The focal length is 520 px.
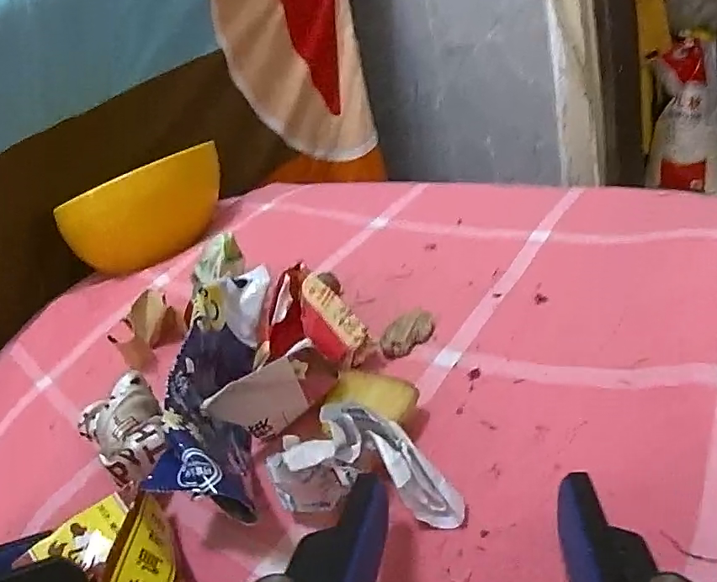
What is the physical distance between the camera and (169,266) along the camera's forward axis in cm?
34.0

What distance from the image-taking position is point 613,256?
220 millimetres

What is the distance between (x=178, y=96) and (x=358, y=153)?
0.23 meters

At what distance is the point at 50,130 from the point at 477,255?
0.34 meters

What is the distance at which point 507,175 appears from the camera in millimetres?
721

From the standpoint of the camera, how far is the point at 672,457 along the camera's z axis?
0.11m

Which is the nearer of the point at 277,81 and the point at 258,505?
the point at 258,505

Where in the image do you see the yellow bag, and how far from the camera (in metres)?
(132, 559), 0.116 metres

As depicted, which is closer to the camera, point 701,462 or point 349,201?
point 701,462

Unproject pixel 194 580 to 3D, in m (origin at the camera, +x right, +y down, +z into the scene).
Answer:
(-0.053, 0.082, 0.131)

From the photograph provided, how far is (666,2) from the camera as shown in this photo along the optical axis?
3.829 feet

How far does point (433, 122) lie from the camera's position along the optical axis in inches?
28.91

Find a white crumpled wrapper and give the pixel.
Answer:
(342, 458)

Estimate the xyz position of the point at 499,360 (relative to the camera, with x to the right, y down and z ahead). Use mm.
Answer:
(51, 25, 183)

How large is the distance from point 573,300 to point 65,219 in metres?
0.33

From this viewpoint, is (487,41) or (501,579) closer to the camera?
(501,579)

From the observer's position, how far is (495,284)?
0.763 ft

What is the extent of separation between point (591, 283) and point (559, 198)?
0.10 m

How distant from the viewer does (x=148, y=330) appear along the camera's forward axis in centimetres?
25.4
